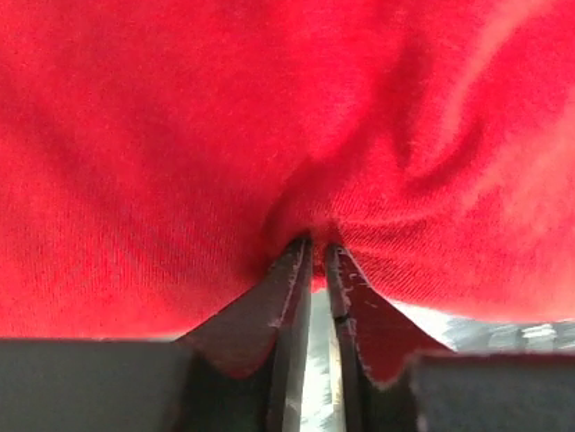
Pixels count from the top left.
Query: how far away is the spot at pixel (439, 27) from the camera in this shot
Result: 11.8 centimetres.
Query: how far away is the spot at pixel (122, 286) from the camera in this shot
Result: 13.5 centimetres.
Query: how far away is the spot at pixel (435, 40) from the camera in this shot
Result: 11.9 centimetres.
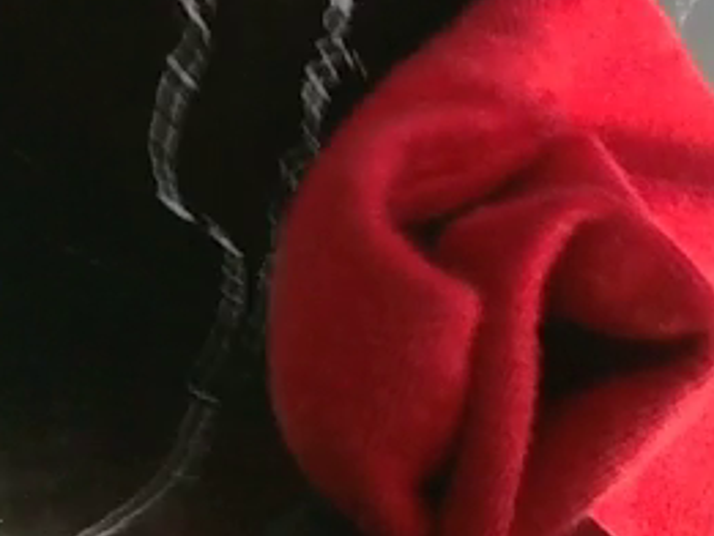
Query: how far away is the spot at pixel (299, 179) from the camera in this shot
Result: 11.1 centimetres.
Query: how far away is the spot at pixel (359, 15) from the camera in this shot
Result: 10.2 centimetres.
Query: how far away is the spot at pixel (203, 422) from the camera in this shot
Result: 12.8 centimetres.
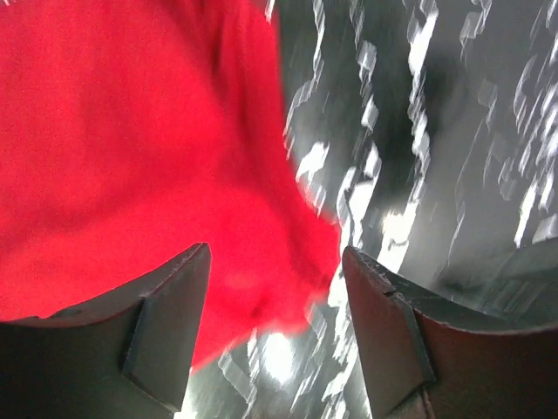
Query: how far away is the spot at pixel (473, 257) from the camera in this shot
Result: 28.4 centimetres.
Query: how far away is the spot at pixel (385, 381) from the camera in this shot
Result: 9.2 centimetres.
Query: how far away is the spot at pixel (274, 352) from the camera in this shot
Result: 28.5 centimetres.
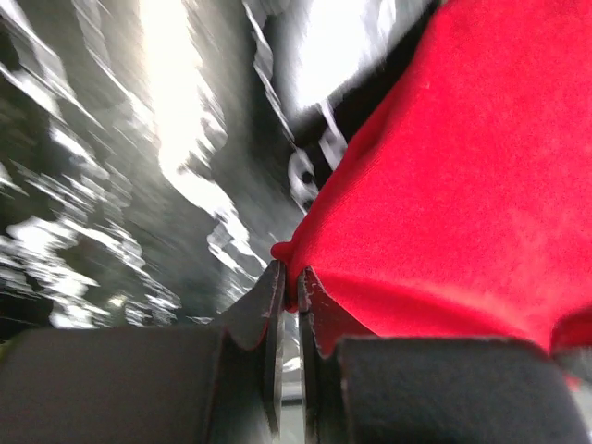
Query: how far away is the spot at pixel (83, 244) from the camera in this shot
Result: 17.7 centimetres.
Query: how far away is the spot at pixel (67, 193) from the camera in this shot
Result: 15.8 centimetres.
Query: how far away is the spot at pixel (256, 234) from the camera in this shot
Result: 18.4 centimetres.
